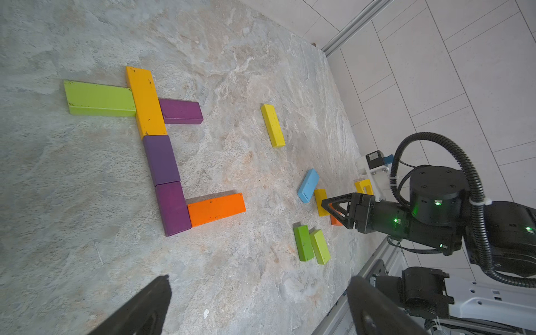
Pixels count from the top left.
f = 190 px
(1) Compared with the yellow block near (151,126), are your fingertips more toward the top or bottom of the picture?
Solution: bottom
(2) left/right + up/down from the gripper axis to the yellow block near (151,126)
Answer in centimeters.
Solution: left 13.6 cm, up 3.4 cm
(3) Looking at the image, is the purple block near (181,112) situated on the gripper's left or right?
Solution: left
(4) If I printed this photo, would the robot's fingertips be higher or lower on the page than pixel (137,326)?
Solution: higher
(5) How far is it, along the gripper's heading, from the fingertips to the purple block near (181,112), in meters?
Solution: approx. 0.213 m
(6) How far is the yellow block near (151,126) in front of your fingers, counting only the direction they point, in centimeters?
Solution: approx. 17.3 cm
